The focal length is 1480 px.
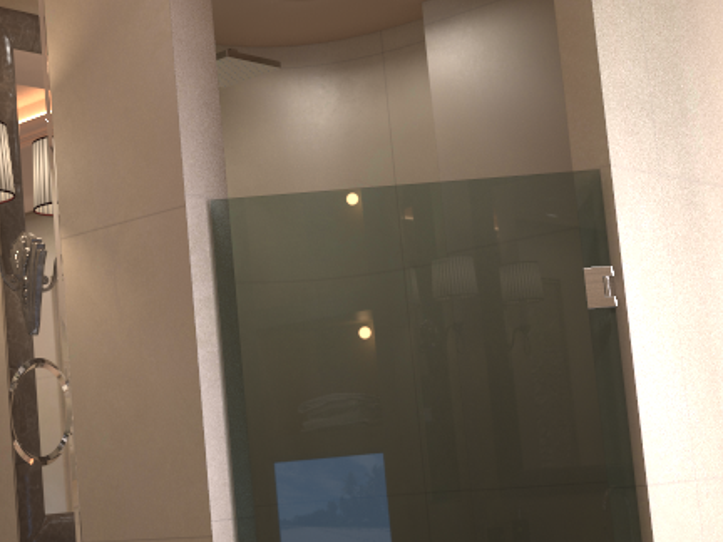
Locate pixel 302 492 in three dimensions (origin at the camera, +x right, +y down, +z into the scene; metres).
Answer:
(-0.25, 0.92, 6.16)

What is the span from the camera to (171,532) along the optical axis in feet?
9.37

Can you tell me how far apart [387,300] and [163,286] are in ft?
12.1

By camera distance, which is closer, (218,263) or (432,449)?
(218,263)

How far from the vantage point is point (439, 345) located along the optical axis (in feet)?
21.3

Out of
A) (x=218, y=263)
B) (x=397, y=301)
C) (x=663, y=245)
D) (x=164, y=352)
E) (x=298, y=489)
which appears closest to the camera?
(x=164, y=352)

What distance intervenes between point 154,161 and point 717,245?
1256mm

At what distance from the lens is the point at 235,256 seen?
6.42 metres

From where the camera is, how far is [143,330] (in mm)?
2933

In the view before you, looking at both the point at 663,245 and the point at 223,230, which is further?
the point at 223,230

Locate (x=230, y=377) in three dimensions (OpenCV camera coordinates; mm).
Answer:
(-500, 405, 5627)

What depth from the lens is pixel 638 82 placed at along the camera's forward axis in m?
3.17

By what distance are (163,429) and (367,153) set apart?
1.64m

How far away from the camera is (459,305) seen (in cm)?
650

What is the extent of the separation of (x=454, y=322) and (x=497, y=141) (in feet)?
8.46

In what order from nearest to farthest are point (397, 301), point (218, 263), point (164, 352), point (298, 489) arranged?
point (164, 352) → point (218, 263) → point (298, 489) → point (397, 301)

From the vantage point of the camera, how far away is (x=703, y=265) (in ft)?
10.7

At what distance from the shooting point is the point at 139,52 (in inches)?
117

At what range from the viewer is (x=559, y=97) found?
3.85 m

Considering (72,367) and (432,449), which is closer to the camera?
(72,367)

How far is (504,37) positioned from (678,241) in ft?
3.21

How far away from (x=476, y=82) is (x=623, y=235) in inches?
43.2

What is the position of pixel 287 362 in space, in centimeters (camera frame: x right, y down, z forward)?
(-32, 39, 635)
